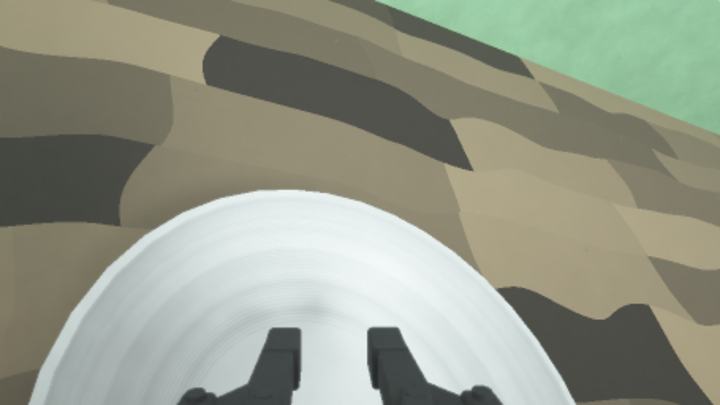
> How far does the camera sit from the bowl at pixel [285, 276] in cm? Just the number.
19.4
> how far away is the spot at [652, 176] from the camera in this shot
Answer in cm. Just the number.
49.5
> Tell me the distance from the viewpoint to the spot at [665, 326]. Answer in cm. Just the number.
32.8
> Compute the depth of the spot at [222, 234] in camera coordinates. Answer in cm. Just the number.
17.4
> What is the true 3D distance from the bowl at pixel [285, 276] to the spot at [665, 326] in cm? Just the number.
26.5
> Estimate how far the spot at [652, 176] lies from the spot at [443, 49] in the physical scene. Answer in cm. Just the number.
24.1
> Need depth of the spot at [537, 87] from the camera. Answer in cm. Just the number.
50.9
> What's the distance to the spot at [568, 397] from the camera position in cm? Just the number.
19.2
